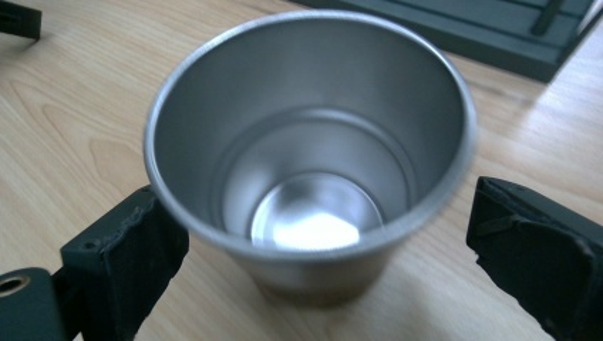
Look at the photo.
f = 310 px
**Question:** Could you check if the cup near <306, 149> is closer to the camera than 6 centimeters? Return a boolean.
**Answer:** false

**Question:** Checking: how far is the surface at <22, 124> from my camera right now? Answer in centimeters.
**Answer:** around 21 centimeters

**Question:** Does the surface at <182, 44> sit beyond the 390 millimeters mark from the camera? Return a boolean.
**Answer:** false

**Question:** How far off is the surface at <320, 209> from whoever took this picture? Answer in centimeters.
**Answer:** around 15 centimeters

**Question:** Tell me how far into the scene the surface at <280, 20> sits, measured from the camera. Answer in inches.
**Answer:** around 4 inches

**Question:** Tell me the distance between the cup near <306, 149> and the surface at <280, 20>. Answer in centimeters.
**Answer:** around 6 centimeters

